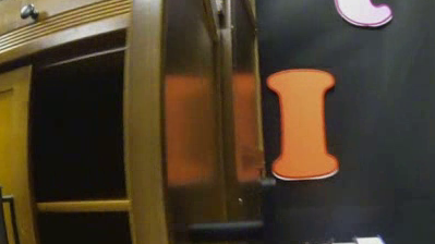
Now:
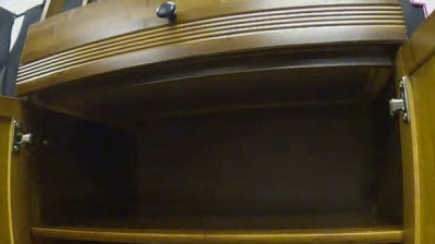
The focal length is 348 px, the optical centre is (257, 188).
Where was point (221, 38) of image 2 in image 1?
[66, 30]
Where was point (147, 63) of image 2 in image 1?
[14, 58]
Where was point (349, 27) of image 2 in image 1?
hidden
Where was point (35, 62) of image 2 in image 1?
out of view
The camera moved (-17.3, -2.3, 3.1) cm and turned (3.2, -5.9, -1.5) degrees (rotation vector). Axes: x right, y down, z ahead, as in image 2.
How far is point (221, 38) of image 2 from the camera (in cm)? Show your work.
Match in image 1: (66, 30)
Lens distortion: too large to triangulate
Depth by eye: about 38.9 cm
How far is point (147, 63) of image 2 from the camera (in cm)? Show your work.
Match in image 1: (14, 58)
Lens distortion: too large to triangulate
Depth by eye: about 40.7 cm
